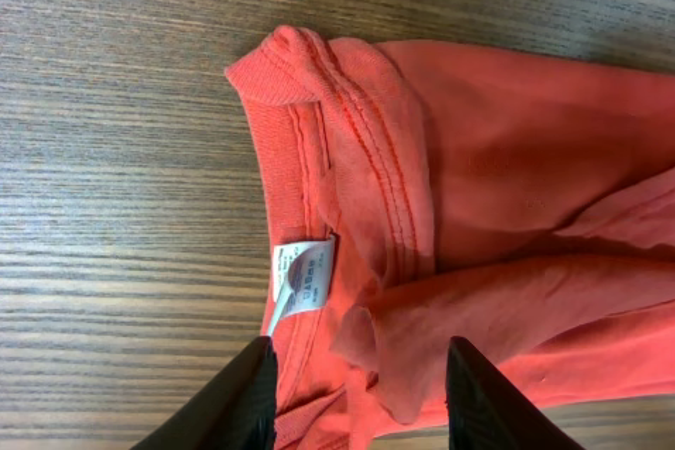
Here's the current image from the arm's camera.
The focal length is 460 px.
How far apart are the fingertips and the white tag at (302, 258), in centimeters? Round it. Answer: 8 cm
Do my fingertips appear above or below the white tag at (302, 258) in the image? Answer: below
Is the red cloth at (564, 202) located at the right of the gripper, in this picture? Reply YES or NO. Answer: YES
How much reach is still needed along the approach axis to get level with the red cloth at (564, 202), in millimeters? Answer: 99 mm
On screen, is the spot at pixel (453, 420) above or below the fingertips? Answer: below
